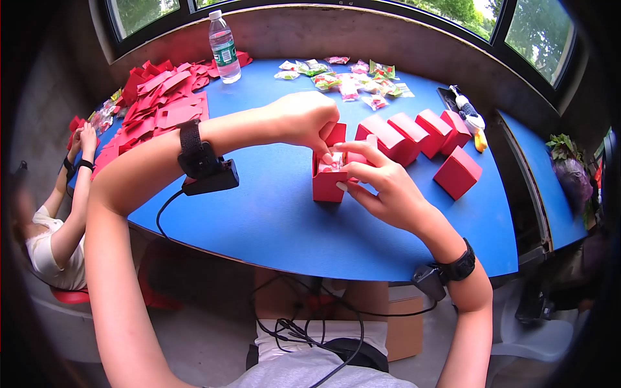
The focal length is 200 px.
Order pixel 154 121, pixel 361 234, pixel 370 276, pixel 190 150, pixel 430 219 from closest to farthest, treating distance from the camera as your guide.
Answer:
pixel 190 150
pixel 430 219
pixel 370 276
pixel 361 234
pixel 154 121

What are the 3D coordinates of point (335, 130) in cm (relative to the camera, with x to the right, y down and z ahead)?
(3.2, -7.7, 28.0)

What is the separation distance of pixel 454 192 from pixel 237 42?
2.469 ft

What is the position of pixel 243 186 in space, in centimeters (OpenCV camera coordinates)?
(-11.8, 0.4, 32.5)

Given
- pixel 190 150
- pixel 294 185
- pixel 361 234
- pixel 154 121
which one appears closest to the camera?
pixel 190 150

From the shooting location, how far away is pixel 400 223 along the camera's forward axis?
0.214 metres

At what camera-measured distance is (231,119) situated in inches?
7.01

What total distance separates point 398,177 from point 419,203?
1.68 inches

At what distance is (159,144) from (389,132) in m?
0.309

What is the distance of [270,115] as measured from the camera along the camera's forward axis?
191 mm

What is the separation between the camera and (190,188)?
20.5cm

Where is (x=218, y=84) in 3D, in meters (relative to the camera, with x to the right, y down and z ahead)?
(-0.282, -0.296, 0.492)

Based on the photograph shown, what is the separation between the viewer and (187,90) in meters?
0.457

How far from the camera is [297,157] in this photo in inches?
14.03

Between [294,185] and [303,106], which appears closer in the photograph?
[303,106]

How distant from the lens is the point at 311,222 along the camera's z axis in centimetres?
29.9

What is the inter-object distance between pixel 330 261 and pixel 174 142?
0.245 m

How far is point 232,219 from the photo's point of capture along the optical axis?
0.981ft

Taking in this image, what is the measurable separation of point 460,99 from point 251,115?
56.8 centimetres

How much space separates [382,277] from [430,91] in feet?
1.774

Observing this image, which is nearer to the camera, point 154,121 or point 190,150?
point 190,150

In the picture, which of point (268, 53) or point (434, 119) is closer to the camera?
point (434, 119)

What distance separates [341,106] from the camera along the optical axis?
43.1cm
